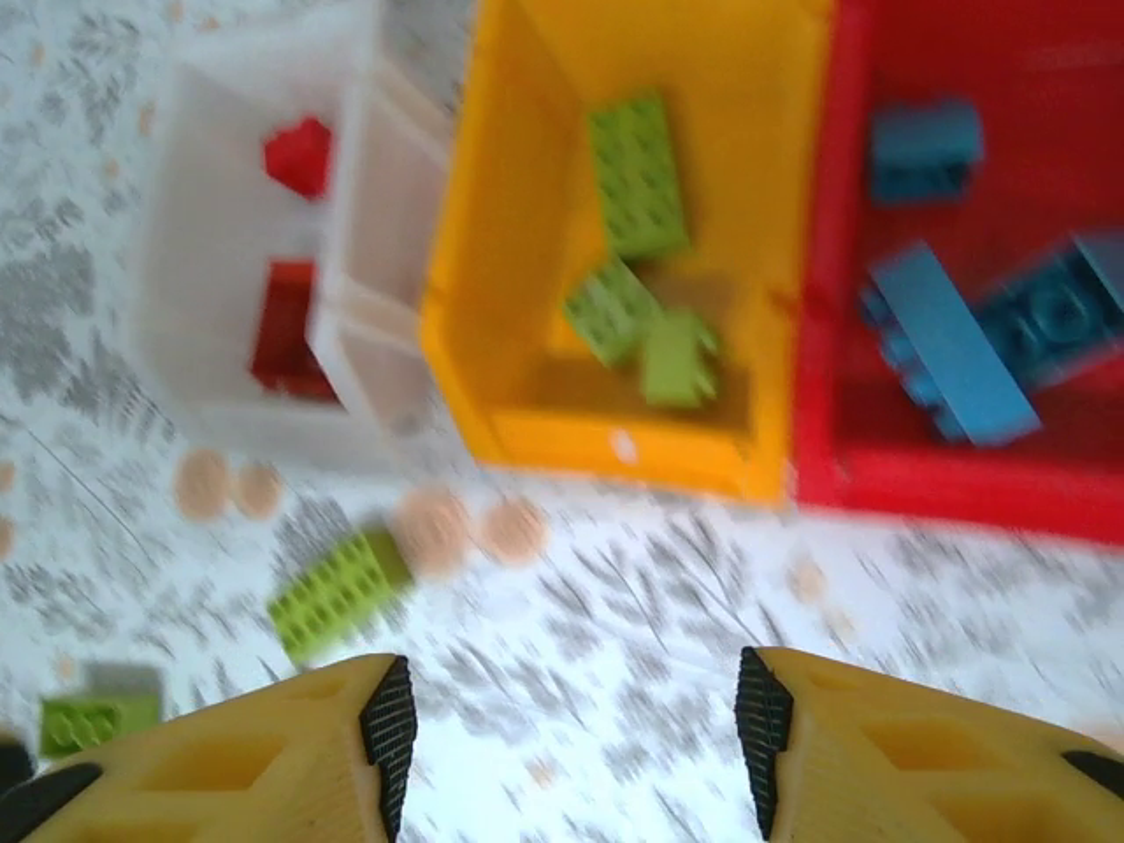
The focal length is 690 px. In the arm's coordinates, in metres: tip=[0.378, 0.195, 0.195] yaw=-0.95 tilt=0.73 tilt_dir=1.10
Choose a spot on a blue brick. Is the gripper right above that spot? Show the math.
Blue brick: pixel (1051, 320)
Going straight down, the gripper lands at: (757, 600)
Gap right in the picture ≈ 0.099 m
Gap up in the picture ≈ 0.084 m
Picture right, in the arm's axes = (cos(yaw), sin(yaw)) = (cos(-0.95), sin(-0.95)) = (0.582, -0.813)
Picture up, in the arm's axes = (-sin(yaw), cos(yaw)) = (0.813, 0.582)
Move = gap right * picture right + gap up * picture up = 0.099 * (0.582, -0.813) + 0.084 * (0.813, 0.582) = (0.126, -0.032) m
New position = tip + move = (0.378, 0.195) + (0.126, -0.032) = (0.504, 0.163) m
Distance to move = sqrt(0.126^2 + (-0.032)^2) = 0.130 m
Lined up (within 0.02 m)? 0.130 >= 0.02, so no
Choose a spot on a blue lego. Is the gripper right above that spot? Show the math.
Blue lego: pixel (954, 376)
Going straight down, the gripper lands at: (757, 600)
Gap right in the picture ≈ 0.069 m
Gap up in the picture ≈ 0.069 m
Picture right, in the arm's axes = (cos(yaw), sin(yaw)) = (cos(-0.95), sin(-0.95)) = (0.582, -0.813)
Picture up, in the arm's axes = (-sin(yaw), cos(yaw)) = (0.813, 0.582)
Move = gap right * picture right + gap up * picture up = 0.069 * (0.582, -0.813) + 0.069 * (0.813, 0.582) = (0.096, -0.016) m
New position = tip + move = (0.378, 0.195) + (0.096, -0.016) = (0.474, 0.179) m
Distance to move = sqrt(0.096^2 + (-0.016)^2) = 0.097 m
Lined up (within 0.02 m)? 0.097 >= 0.02, so no
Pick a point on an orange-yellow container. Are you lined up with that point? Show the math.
Orange-yellow container: pixel (734, 65)
Going straight down, the gripper lands at: (757, 600)
Gap right in the picture ≈ 0.011 m (as if seen from straight overhead; perspective puts the point's pixel left of the landing spot)
Gap up in the picture ≈ 0.202 m
Picture right, in the arm's axes = (cos(yaw), sin(yaw)) = (cos(-0.95), sin(-0.95)) = (0.582, -0.813)
Picture up, in the arm's axes = (-sin(yaw), cos(yaw)) = (0.813, 0.582)
Move = gap right * picture right + gap up * picture up = 0.011 * (0.582, -0.813) + 0.202 * (0.813, 0.582) = (0.171, 0.109) m
New position = tip + move = (0.378, 0.195) + (0.171, 0.109) = (0.549, 0.304) m
Distance to move = sqrt(0.171^2 + 0.109^2) = 0.203 m
Lined up (within 0.02 m)? 0.203 >= 0.02, so no
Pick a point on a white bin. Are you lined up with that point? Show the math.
White bin: pixel (220, 218)
Going straight down, the gripper lands at: (757, 600)
Gap right in the picture ≈ -0.228 m
Gap up in the picture ≈ 0.179 m
Picture right, in the arm's axes = (cos(yaw), sin(yaw)) = (cos(-0.95), sin(-0.95)) = (0.582, -0.813)
Picture up, in the arm's axes = (-sin(yaw), cos(yaw)) = (0.813, 0.582)
Move = gap right * picture right + gap up * picture up = -0.228 * (0.582, -0.813) + 0.179 * (0.813, 0.582) = (0.013, 0.290) m
New position = tip + move = (0.378, 0.195) + (0.013, 0.290) = (0.391, 0.485) m
Distance to move = sqrt(0.013^2 + 0.290^2) = 0.290 m
Lined up (within 0.02 m)? 0.290 >= 0.02, so no
